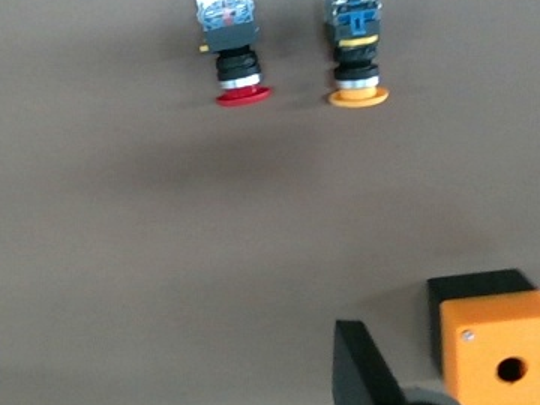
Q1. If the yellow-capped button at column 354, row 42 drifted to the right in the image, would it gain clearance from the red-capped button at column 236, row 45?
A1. Yes.

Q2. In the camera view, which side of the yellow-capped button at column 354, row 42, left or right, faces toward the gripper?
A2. Left.

